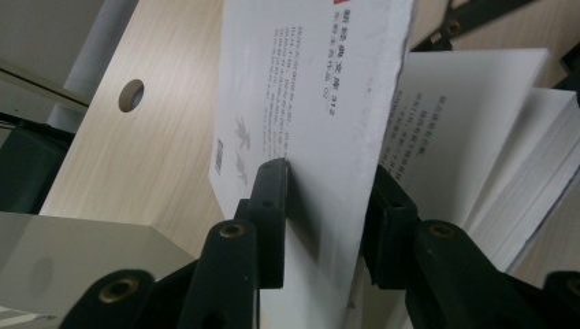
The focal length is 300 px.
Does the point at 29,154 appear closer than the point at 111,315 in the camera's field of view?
No

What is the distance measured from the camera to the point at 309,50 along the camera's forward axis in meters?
0.09

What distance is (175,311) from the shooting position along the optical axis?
62mm

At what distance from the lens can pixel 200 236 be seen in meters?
0.30

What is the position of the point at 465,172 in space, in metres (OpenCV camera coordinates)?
(0.072, 0.003, 0.120)

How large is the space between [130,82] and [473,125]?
43.0 centimetres

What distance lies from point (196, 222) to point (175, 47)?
0.24 meters

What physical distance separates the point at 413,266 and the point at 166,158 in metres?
0.33

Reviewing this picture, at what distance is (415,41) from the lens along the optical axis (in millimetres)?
258

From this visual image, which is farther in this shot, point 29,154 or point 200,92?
point 29,154

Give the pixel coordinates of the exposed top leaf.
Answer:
(452, 124)

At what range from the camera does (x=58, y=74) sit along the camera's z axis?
1.29m

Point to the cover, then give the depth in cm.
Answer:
(308, 103), 9.4 cm

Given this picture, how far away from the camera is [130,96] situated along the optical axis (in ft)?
1.34

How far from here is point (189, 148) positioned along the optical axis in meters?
0.33

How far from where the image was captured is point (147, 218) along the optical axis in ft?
1.09

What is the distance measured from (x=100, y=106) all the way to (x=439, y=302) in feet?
1.62

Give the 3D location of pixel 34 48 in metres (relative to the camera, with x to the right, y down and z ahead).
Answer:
(-1.037, -0.471, 1.202)
